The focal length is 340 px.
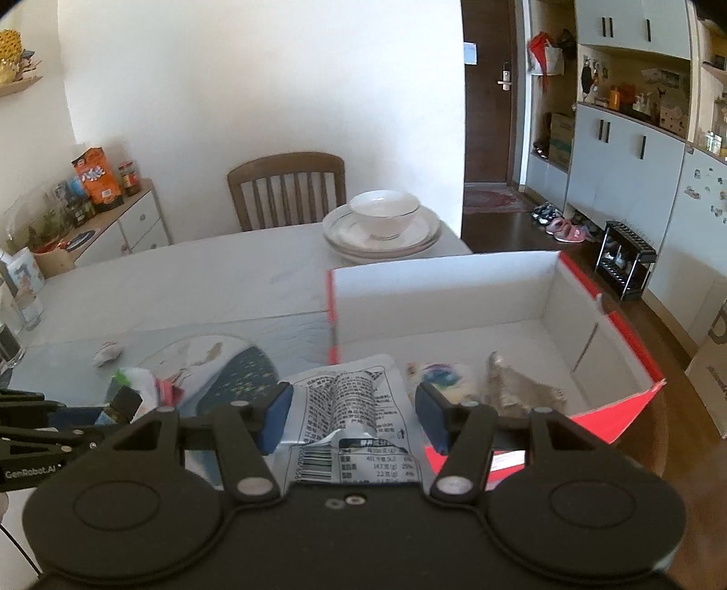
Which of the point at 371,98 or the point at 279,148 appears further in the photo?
the point at 279,148

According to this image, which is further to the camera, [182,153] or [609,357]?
[182,153]

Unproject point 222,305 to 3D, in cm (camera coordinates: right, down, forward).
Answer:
(-21.2, -0.8, 50.7)

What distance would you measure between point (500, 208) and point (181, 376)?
8.723 feet

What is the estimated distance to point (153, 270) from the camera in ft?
2.06

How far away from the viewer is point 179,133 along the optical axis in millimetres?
1060

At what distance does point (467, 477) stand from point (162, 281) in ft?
2.19

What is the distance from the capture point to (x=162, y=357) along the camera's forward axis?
0.42m

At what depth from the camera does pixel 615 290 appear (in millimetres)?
1583

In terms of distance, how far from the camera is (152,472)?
0.175 ft

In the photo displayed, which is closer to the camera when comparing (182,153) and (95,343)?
(95,343)

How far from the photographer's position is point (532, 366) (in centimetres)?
35.7

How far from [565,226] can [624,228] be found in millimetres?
605

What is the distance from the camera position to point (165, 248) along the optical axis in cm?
69.5

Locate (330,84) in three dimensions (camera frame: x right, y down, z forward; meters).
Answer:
(-0.094, -0.816, 1.021)

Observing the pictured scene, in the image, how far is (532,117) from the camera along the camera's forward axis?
7.584 feet

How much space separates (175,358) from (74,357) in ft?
0.79

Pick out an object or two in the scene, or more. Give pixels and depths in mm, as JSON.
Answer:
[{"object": "wooden slat-backed chair", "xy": [286, 191], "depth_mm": 1243}, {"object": "crumpled silvery wrapper", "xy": [523, 390], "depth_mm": 295}, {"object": "flattened white printed snack packet", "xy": [350, 404], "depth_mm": 142}]
